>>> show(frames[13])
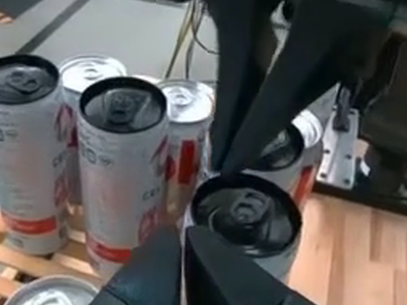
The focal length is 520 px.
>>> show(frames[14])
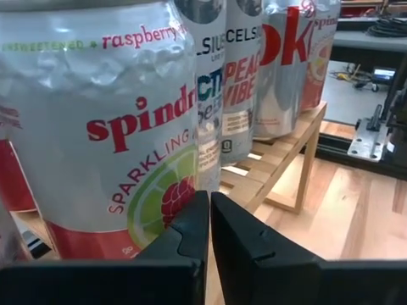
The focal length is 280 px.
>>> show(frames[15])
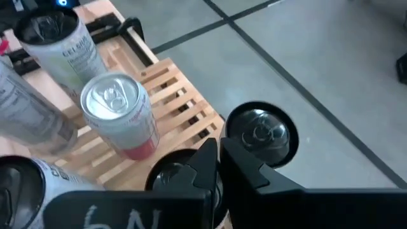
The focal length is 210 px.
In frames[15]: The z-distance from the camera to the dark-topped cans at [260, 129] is 153 mm.
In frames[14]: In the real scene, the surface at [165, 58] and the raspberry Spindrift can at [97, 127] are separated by 26 mm, point to point.
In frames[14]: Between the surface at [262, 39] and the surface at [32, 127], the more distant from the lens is the surface at [262, 39].
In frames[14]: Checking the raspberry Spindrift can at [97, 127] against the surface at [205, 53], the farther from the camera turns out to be the surface at [205, 53].
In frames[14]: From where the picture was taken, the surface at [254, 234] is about 69 mm away.
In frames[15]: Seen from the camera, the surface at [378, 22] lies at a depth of 2045 mm.
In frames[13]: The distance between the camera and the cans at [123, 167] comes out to 313 mm.
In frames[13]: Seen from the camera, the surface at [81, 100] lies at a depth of 309 mm.
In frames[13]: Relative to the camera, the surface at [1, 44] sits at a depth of 2474 mm.
